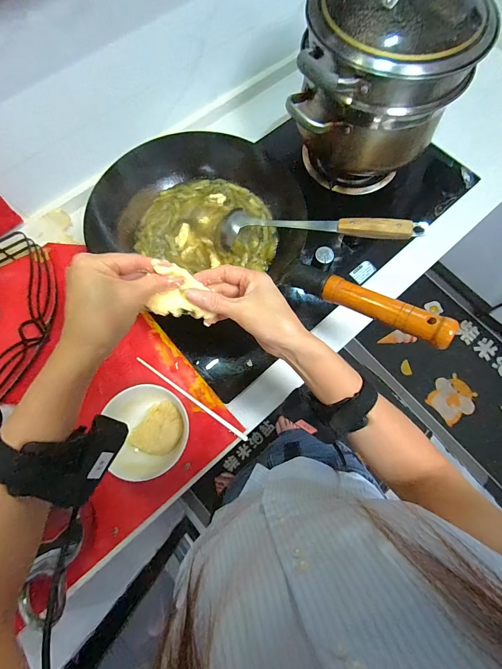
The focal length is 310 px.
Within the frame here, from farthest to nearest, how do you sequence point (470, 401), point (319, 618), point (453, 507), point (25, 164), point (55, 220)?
point (470, 401)
point (55, 220)
point (25, 164)
point (453, 507)
point (319, 618)

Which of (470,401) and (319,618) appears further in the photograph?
(470,401)

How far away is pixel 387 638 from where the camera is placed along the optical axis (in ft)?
0.570

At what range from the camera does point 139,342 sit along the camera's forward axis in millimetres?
582

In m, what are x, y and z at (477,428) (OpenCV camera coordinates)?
(0.929, 0.386, 1.271)

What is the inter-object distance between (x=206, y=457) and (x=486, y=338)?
4.589ft

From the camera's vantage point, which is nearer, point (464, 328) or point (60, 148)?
point (60, 148)

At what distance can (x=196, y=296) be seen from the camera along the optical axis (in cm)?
29.8

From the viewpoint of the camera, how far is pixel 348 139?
0.561 m

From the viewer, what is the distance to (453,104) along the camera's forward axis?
80.9 centimetres

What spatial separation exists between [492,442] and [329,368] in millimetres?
1382

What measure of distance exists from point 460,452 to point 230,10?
151.7 centimetres

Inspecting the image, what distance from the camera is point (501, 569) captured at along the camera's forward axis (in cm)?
17.5

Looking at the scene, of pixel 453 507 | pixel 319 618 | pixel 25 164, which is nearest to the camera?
pixel 319 618

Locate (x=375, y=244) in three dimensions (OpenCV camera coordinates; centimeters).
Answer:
(24.1, -17.4, 59.4)

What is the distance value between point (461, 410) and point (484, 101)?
3.501ft

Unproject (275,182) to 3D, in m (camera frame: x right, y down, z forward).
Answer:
(0.058, -0.366, 0.735)

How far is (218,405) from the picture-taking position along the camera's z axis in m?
0.553

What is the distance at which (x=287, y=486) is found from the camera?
0.401m

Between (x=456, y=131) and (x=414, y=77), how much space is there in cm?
50.5

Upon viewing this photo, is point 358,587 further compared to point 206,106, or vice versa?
point 206,106

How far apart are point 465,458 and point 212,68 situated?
1.494m

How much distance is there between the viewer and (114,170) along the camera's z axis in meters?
0.524
